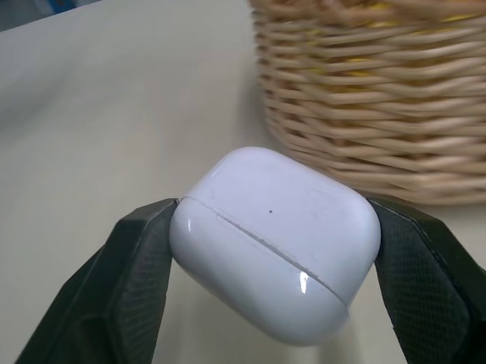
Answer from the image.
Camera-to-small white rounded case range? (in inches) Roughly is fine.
About 3 in
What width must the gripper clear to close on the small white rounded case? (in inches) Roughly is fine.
About 2 in
